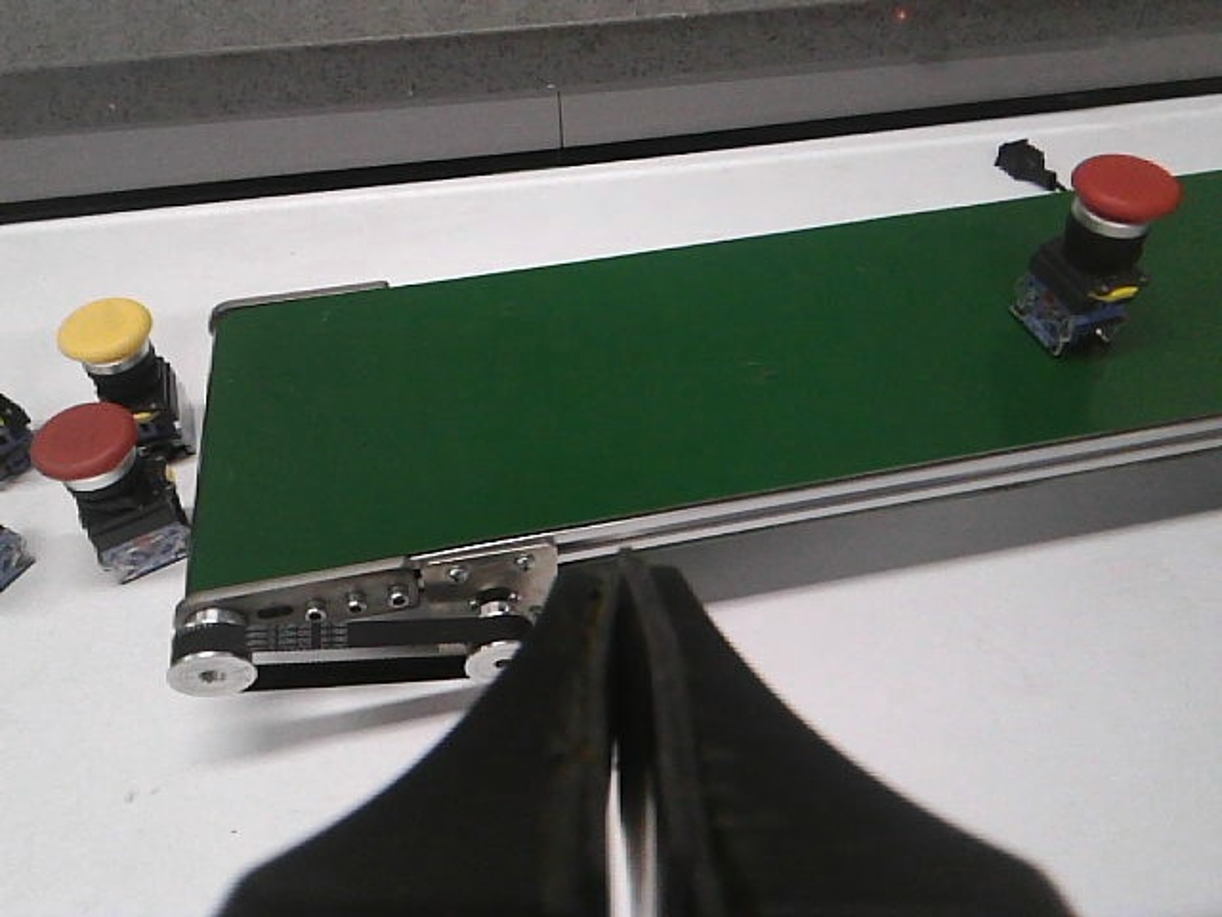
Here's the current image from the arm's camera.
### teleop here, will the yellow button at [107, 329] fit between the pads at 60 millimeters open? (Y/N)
Y

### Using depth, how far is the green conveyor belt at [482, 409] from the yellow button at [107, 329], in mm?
169 millimeters

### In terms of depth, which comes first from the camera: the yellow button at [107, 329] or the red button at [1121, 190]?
the red button

